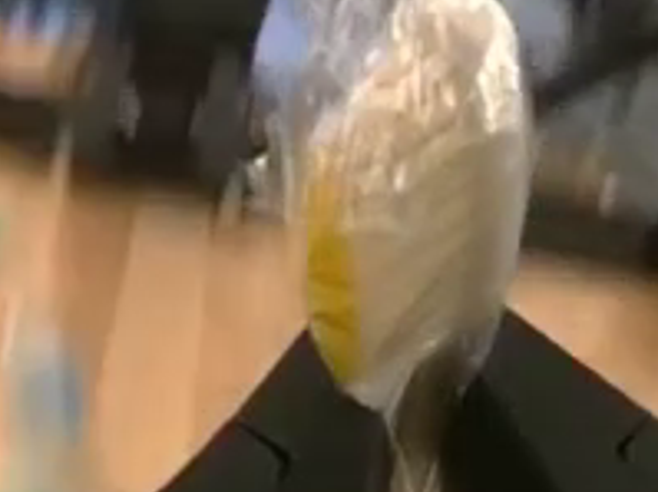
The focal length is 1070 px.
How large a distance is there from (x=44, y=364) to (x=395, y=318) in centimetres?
45.7

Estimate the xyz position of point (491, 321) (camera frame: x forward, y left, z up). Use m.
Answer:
(0.090, -0.013, -0.006)

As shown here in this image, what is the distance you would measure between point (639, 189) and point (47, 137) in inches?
17.05

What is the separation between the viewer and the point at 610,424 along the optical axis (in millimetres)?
76

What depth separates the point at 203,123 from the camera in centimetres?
66.7

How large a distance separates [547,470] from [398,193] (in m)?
0.027

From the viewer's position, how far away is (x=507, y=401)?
0.080 m

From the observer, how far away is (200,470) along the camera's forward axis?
0.069 meters

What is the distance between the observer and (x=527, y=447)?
0.238 ft

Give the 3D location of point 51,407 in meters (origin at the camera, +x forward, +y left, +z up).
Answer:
(0.497, 0.127, -0.073)

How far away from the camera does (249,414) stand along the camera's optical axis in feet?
0.250

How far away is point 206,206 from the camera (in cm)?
68.0

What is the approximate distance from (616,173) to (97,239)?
411 mm

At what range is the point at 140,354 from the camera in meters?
0.544

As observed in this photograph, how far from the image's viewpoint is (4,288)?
559mm

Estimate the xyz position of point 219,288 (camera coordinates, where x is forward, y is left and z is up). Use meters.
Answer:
(0.608, 0.062, -0.023)
